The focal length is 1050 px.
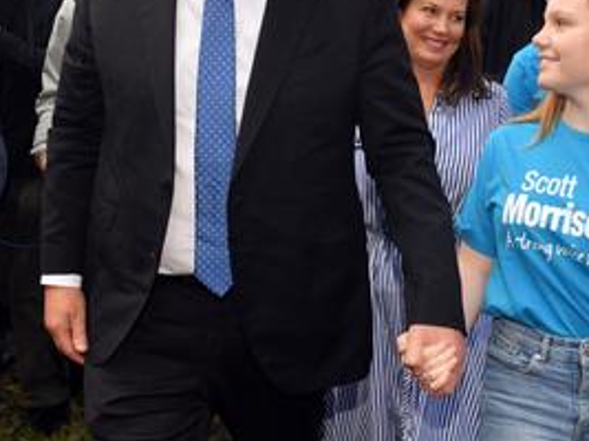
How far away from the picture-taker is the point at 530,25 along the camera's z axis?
4596mm

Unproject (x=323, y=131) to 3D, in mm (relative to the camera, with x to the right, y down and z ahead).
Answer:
(69, -213, 2502)

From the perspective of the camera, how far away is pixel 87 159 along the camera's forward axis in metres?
2.71

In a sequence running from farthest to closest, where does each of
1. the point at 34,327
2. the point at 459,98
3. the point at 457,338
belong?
the point at 34,327 > the point at 459,98 > the point at 457,338

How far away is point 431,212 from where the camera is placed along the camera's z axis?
250 centimetres

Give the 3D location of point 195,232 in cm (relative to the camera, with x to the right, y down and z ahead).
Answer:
(-24, 3, 254)

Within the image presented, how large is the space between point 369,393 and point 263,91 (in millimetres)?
1540

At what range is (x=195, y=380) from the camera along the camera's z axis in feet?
8.54

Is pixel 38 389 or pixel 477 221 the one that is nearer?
pixel 477 221

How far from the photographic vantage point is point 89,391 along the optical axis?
2.67 meters

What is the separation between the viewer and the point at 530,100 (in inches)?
141

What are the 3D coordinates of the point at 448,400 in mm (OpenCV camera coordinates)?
(493, 573, 3363)

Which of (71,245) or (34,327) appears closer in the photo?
(71,245)

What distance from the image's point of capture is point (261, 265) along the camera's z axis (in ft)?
8.23

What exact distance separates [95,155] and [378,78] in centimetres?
76

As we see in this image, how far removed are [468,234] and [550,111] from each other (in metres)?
0.38

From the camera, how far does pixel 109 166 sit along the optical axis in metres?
2.61

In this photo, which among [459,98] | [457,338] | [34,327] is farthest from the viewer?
[34,327]

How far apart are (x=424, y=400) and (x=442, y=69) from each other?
1.11 m

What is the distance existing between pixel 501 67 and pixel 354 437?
1.87 meters

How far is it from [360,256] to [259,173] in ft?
1.25

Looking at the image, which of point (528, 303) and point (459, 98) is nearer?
point (528, 303)

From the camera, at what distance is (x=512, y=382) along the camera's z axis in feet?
8.55
